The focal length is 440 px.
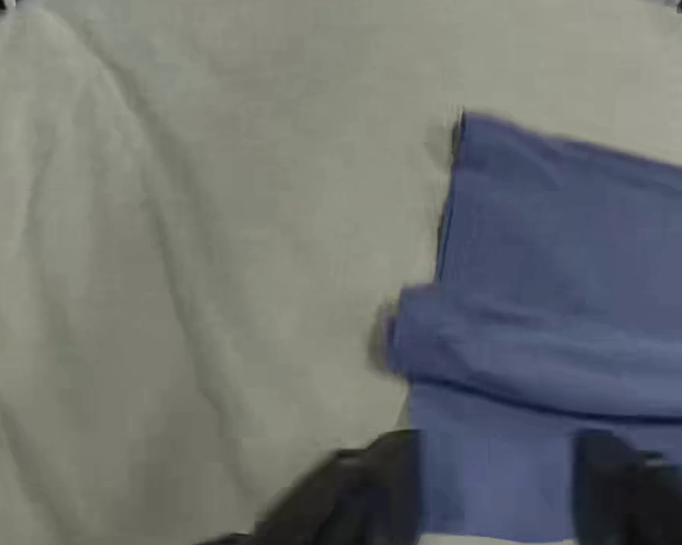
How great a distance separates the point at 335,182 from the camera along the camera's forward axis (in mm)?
277

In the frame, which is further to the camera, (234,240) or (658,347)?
(234,240)

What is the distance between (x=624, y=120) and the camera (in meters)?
0.319

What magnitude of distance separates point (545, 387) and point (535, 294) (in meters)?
0.057

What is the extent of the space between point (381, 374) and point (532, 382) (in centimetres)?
7.2

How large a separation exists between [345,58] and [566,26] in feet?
1.008

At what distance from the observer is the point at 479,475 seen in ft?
0.578

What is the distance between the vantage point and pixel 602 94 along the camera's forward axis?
0.344 metres

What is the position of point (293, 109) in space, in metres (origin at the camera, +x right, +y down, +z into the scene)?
(-0.041, -0.121, 0.322)

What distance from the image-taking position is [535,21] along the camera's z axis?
0.441 m

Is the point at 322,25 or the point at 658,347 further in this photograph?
the point at 322,25

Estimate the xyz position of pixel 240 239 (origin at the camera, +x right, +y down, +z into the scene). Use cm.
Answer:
(-5.9, -1.8, 25.4)

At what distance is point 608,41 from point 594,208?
345 mm

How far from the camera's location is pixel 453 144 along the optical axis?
0.975 ft

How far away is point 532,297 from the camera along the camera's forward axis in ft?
0.727

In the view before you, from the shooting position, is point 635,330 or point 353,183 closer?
point 635,330

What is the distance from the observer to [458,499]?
0.562 ft

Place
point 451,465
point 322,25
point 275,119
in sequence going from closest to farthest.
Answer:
1. point 451,465
2. point 275,119
3. point 322,25

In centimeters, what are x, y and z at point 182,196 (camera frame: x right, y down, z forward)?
(-10.3, -4.5, 27.4)

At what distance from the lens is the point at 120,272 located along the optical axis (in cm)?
24.5

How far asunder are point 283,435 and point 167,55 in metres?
0.360

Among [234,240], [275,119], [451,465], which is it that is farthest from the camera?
[275,119]

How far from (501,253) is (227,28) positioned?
364 millimetres
